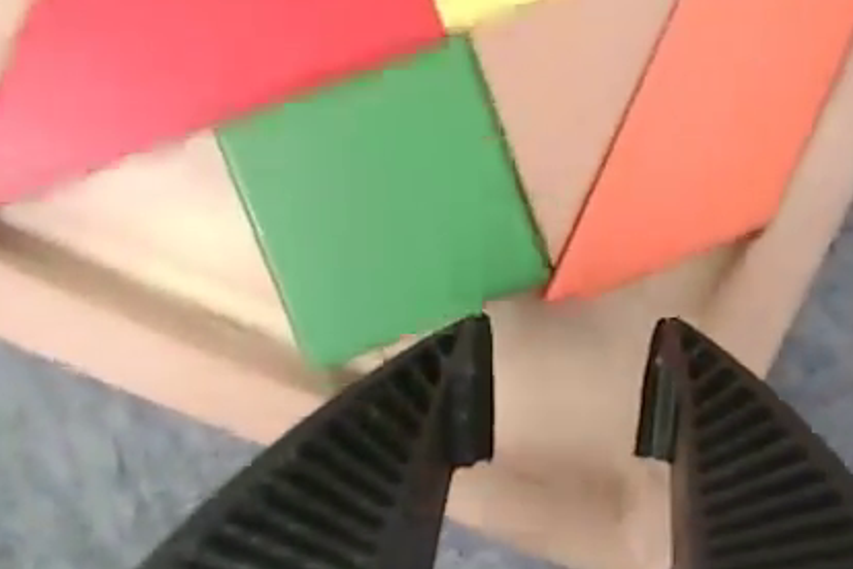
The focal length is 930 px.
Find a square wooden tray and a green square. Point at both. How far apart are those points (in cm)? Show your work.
Square wooden tray: at (128, 279), depth ≈ 13.7 cm
Green square: at (376, 182), depth ≈ 13.6 cm
Offset in the image plane ≈ 3.9 cm
Depth offset = 13.7 - 13.6 = 0.1 cm
Straight-line distance = sqrt(offset in the image plane^2 + depth offset^2) = sqrt(3.9^2 + 0.1^2) = 3.9 cm
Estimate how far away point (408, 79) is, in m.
0.135
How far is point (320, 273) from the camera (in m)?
0.136
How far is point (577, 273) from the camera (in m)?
0.140
